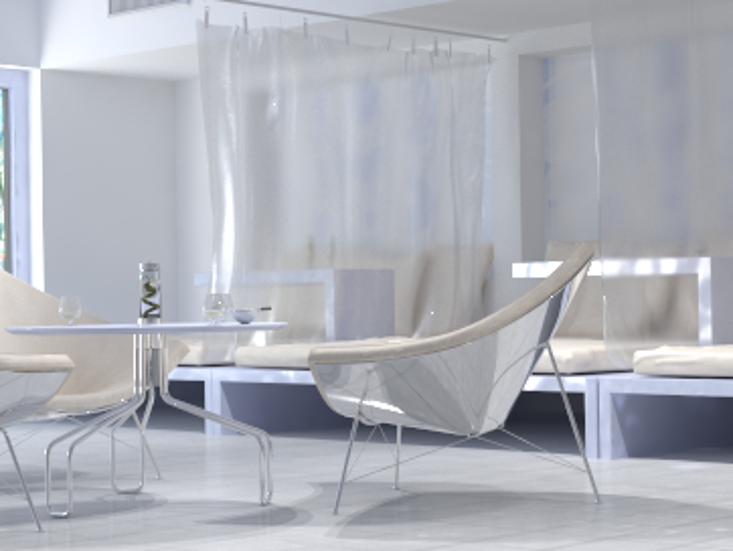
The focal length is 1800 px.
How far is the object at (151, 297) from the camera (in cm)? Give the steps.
Opposite edges: (151, 261), (150, 324)
True size: about 18.9 cm
Apparent size = sqrt((151 - 150)^2 + (324 - 261)^2) = 63 px
Depth = focal length * true size / apparent size = 1800 * 18.9 / 63 = 540.0 cm
